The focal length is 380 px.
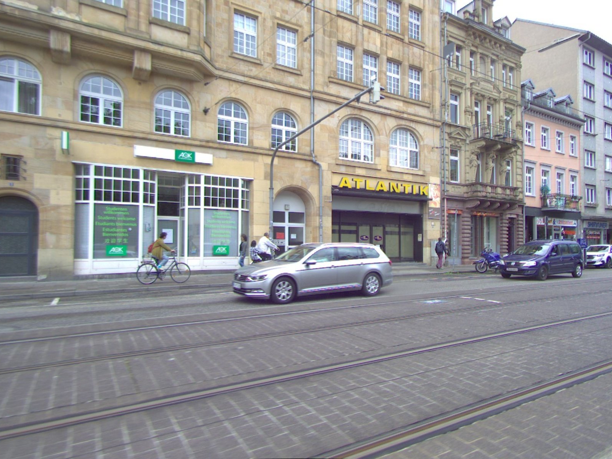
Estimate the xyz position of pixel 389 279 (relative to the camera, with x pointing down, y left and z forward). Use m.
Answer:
(1.42, -2.46, 11.03)

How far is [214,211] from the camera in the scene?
16088mm

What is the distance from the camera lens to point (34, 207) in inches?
511

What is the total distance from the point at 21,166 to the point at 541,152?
33057mm

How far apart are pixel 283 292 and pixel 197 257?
25.4 feet

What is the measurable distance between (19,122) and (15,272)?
16.1 ft

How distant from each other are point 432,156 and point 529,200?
1091 cm

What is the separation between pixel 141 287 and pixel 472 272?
14416 millimetres

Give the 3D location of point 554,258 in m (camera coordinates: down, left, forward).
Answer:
(1.19, -10.51, 15.98)

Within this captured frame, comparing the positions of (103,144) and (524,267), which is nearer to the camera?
(103,144)

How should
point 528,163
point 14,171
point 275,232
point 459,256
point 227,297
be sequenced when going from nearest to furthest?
point 227,297 → point 14,171 → point 275,232 → point 459,256 → point 528,163

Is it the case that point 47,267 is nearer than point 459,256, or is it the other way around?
point 47,267

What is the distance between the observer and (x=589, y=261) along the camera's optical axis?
2433 cm

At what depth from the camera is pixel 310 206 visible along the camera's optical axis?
1876 cm

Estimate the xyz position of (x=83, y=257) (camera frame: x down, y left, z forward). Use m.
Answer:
(0.97, 8.08, 13.62)

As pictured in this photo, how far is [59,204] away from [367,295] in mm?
11211

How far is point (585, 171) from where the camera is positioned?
33.4 metres

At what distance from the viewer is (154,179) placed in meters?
15.1

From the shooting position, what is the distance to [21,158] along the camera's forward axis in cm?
1272

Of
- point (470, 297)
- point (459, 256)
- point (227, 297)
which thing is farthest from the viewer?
point (459, 256)

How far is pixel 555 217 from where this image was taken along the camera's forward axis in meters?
30.8

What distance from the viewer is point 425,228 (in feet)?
74.7

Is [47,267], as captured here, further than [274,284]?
Yes
